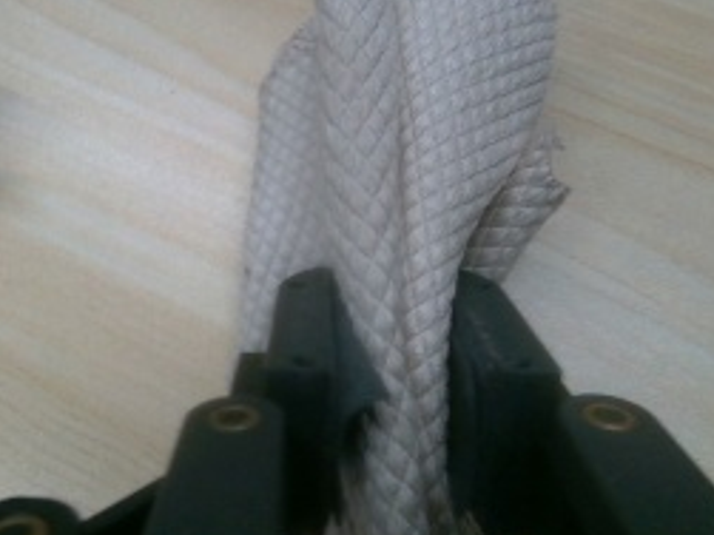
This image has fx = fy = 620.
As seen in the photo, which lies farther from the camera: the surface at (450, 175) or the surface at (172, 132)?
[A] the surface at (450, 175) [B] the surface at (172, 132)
B
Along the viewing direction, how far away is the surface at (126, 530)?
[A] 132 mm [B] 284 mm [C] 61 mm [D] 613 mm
C
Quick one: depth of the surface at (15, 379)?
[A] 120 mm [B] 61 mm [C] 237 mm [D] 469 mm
A
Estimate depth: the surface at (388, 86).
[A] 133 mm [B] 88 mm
B
